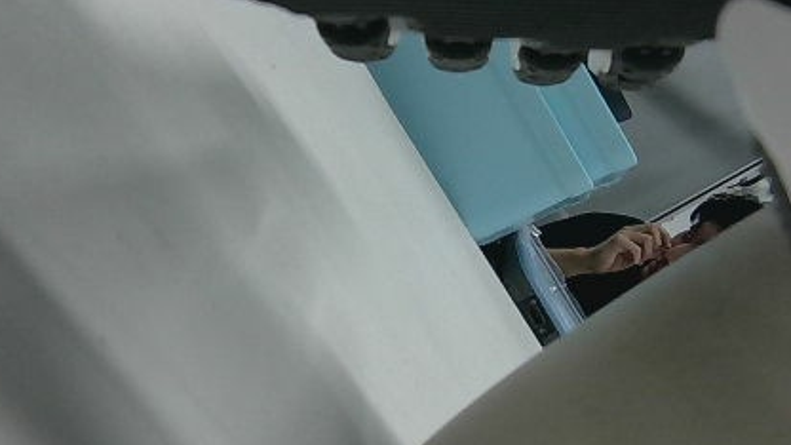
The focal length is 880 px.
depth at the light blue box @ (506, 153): 58 cm.
